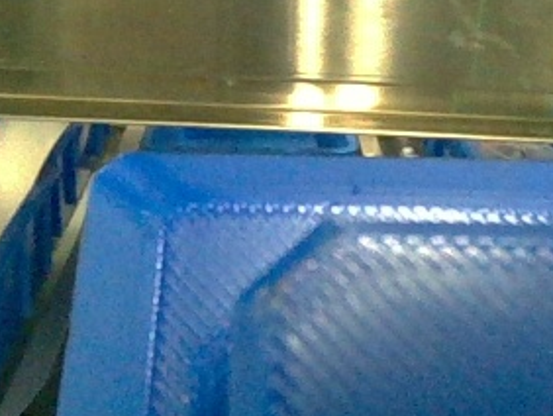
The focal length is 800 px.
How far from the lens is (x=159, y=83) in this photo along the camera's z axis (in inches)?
17.09

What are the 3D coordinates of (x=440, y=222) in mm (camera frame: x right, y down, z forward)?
(16, 1, 79)

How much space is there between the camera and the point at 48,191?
1048 millimetres

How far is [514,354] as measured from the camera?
0.234ft

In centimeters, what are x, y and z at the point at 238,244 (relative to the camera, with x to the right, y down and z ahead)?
(-0.4, 0.3, 7.8)

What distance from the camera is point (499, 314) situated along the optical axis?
73mm

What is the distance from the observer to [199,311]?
7.6 centimetres

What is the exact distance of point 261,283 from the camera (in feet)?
0.246

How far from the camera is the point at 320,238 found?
0.078 m

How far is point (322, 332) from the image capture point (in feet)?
0.236

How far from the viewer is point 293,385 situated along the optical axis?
69 mm
